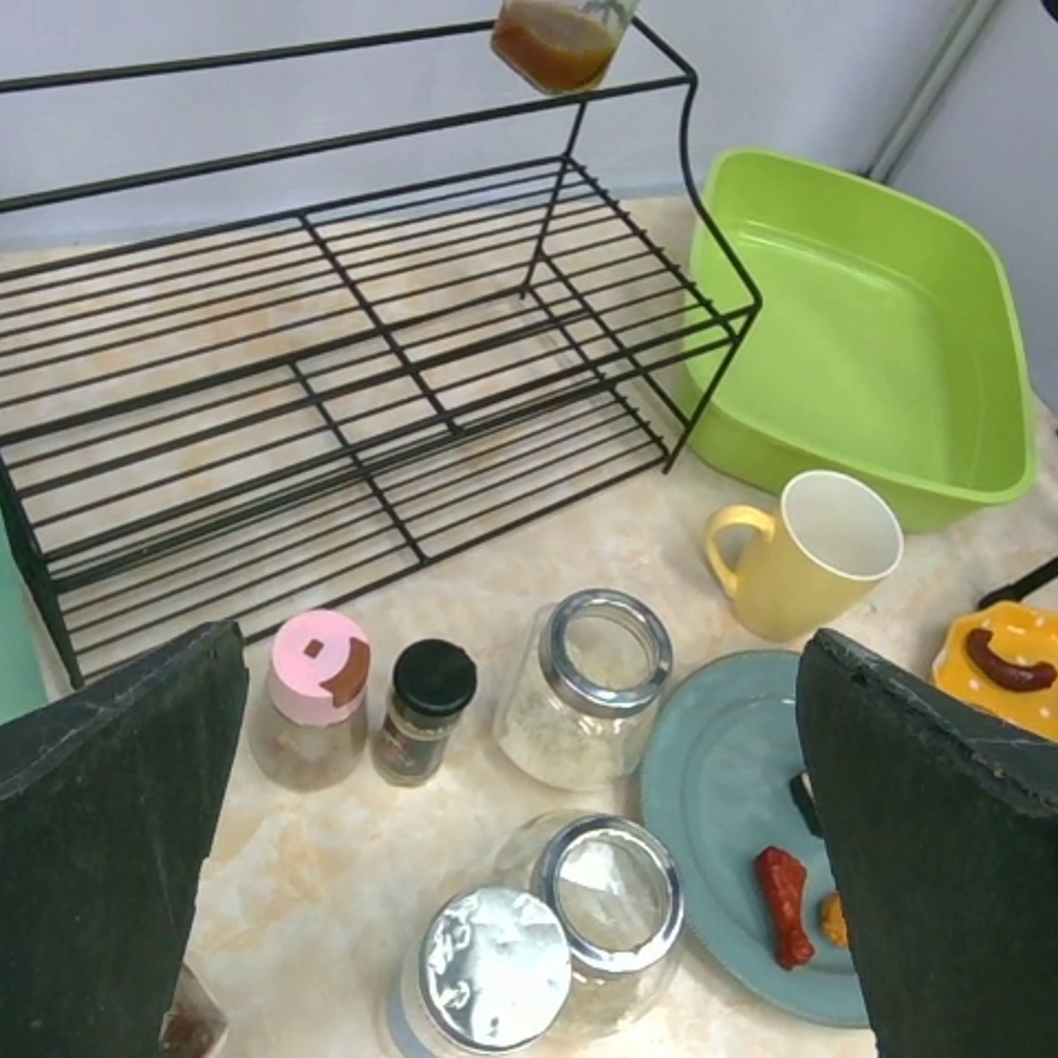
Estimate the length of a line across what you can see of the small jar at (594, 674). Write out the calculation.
Physical size ≈ 11.2 cm
Edge pixels: (549, 784), (626, 597)
Size in pixels = √((626 - 549)² + (784 - 597)²) = 202 px
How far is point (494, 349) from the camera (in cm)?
74.2
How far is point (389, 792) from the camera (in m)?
0.530
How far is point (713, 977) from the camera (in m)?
0.512
